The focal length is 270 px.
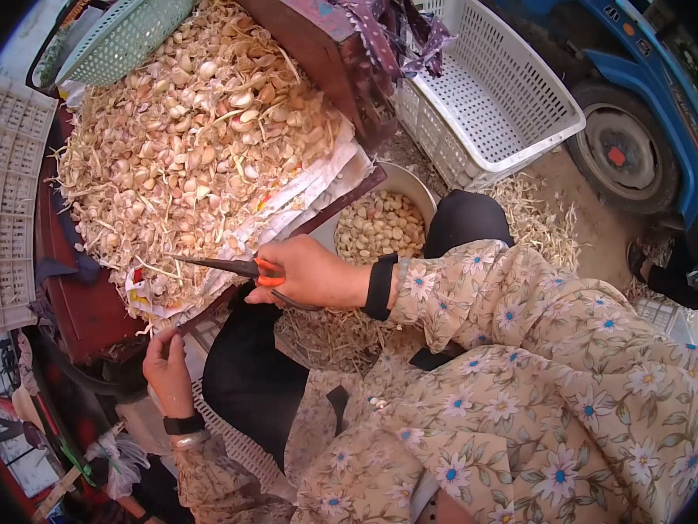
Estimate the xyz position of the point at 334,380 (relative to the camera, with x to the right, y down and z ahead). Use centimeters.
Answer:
(-2.4, 19.2, 40.7)

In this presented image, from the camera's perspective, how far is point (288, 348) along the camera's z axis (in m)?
0.765

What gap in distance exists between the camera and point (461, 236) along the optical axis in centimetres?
28.4

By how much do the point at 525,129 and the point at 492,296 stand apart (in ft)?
2.438

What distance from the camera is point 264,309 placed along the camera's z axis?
59.3cm

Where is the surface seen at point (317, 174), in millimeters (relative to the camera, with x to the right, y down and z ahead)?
(-43, -117, 346)

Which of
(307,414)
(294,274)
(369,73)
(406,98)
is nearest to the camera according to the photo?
(369,73)

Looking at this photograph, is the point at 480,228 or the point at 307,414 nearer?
the point at 480,228

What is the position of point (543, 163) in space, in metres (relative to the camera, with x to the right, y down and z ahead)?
(0.665, -0.342, 0.692)

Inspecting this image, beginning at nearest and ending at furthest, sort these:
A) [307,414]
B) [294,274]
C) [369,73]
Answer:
[369,73] → [294,274] → [307,414]

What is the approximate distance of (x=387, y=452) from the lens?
0.575ft

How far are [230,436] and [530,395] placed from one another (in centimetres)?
38.8

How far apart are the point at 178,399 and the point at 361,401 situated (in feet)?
0.785

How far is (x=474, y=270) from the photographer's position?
226 millimetres

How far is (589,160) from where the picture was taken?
593mm

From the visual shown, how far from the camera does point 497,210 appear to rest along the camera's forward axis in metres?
0.296

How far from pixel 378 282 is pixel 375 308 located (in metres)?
0.028

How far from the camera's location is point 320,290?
0.260 meters

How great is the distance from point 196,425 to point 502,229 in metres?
0.474

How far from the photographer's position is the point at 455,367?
22.5 cm

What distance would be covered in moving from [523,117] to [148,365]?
105.4 cm

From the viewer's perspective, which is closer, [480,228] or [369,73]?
[369,73]
